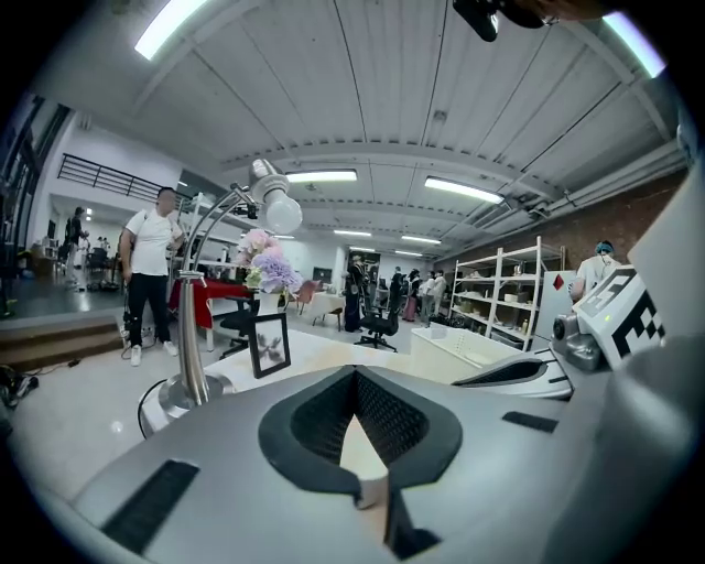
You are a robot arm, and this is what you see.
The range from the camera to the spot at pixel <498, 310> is 272 cm.
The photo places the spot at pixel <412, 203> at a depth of 337 cm.
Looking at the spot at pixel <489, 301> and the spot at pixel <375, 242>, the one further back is the spot at pixel <375, 242>.
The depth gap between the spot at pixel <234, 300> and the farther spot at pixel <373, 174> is 118 cm.
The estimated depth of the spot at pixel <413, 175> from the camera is 240 cm.
